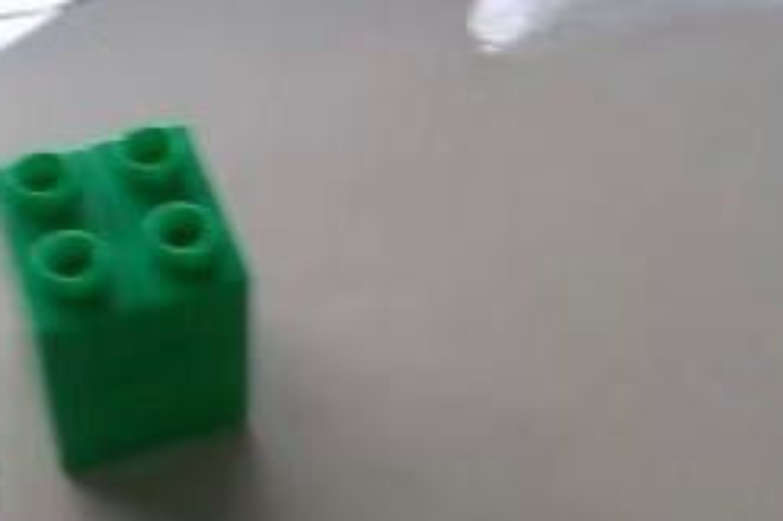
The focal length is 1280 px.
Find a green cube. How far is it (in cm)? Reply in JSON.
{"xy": [116, 292], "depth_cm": 15.4}
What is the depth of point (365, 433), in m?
0.177
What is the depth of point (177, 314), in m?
0.155
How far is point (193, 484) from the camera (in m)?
0.173
